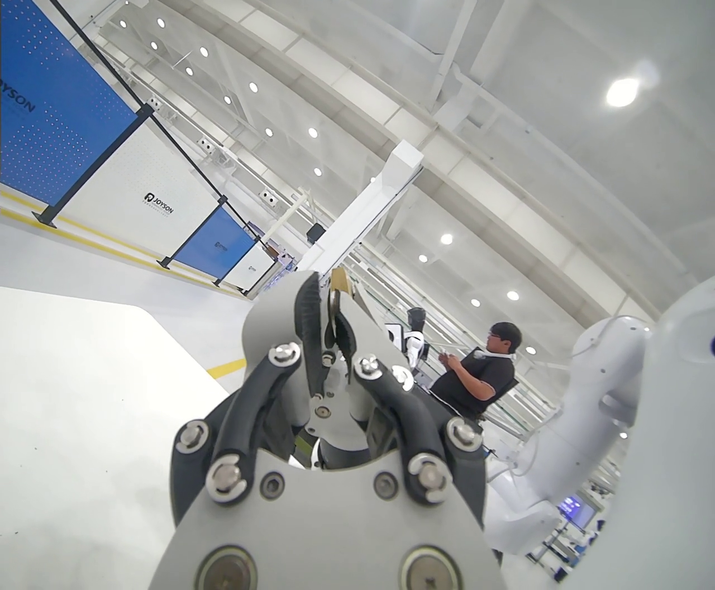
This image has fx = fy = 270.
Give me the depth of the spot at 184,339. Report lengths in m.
2.159 metres.

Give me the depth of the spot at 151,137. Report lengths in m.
2.080 metres.

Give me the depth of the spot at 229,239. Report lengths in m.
4.007 metres.

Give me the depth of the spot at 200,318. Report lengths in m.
2.818 metres.

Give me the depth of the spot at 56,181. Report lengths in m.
1.719 metres.

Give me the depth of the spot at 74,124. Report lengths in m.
1.571 metres.

